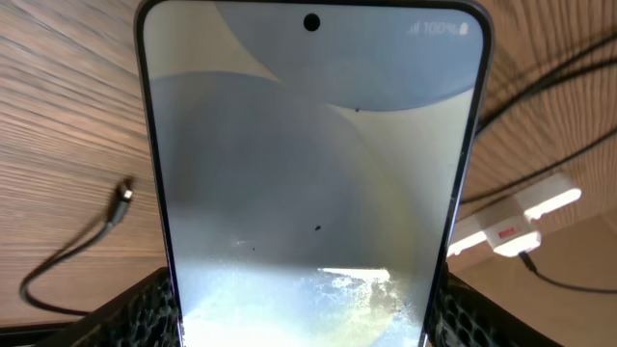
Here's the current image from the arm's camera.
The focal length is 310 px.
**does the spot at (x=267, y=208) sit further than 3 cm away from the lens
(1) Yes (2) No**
(1)

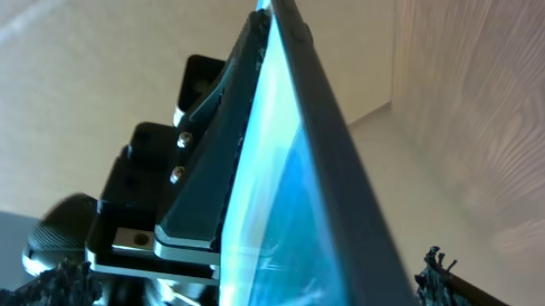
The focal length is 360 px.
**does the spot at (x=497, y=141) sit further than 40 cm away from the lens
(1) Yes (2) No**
(1)

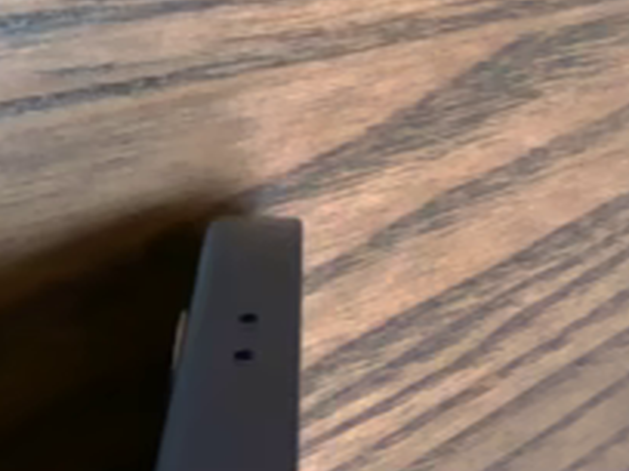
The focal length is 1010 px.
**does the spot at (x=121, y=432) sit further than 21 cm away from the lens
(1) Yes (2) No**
(2)

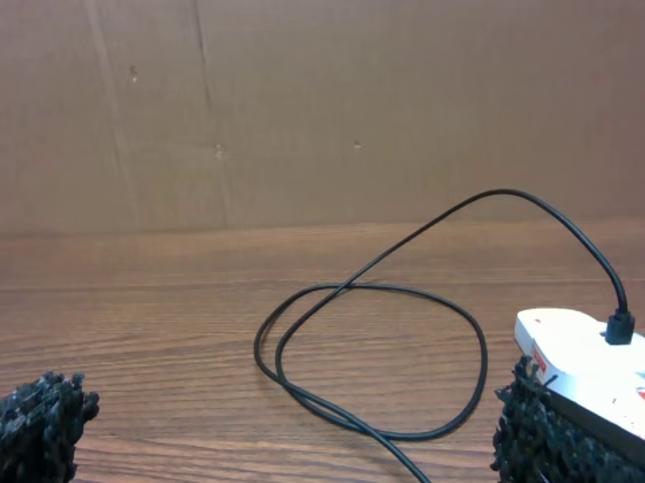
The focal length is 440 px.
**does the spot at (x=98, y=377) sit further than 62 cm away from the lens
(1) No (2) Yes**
(1)

